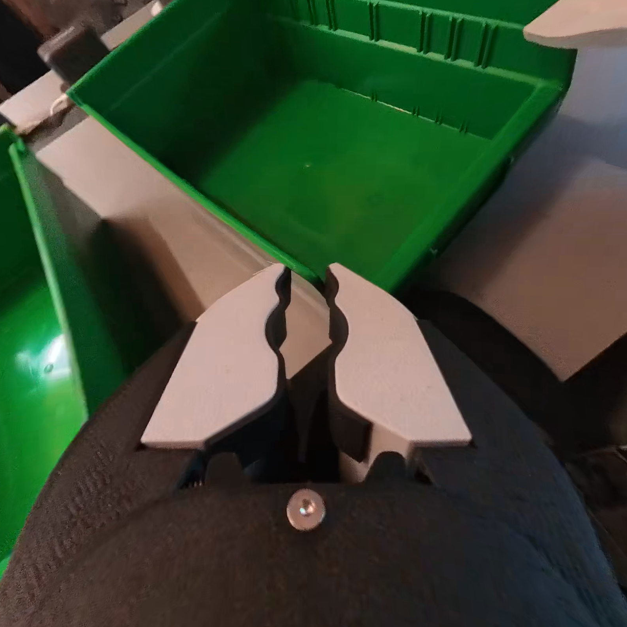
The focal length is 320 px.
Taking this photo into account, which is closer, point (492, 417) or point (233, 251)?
point (492, 417)

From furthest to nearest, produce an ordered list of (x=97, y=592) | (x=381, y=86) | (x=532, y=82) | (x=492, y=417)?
(x=381, y=86) → (x=532, y=82) → (x=492, y=417) → (x=97, y=592)

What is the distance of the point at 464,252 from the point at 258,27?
293 millimetres

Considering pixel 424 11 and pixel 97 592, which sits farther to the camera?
pixel 424 11

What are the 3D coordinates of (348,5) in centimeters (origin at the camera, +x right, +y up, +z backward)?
(2.7, 24.4, -23.2)

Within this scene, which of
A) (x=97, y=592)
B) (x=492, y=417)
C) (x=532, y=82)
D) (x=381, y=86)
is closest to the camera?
(x=97, y=592)

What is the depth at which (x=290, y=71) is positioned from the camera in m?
0.319

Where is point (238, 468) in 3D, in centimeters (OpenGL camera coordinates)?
(-1.4, -2.8, -6.0)

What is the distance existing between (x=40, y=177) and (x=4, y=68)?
198.9cm

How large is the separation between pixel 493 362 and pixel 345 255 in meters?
0.121

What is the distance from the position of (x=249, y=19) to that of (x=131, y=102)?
138 mm

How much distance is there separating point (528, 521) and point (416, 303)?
161 mm

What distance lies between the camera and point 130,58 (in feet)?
0.803

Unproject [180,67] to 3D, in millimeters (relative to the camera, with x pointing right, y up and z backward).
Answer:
(-120, 224, -270)

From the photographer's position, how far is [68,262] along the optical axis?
193 millimetres

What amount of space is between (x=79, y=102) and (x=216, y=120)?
0.399 ft

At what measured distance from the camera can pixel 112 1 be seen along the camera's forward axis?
2.095 meters

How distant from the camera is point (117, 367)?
6.94 inches

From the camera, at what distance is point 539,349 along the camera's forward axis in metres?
0.194

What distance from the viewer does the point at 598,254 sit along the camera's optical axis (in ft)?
0.664

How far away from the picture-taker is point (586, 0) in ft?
0.476

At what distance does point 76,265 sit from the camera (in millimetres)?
202
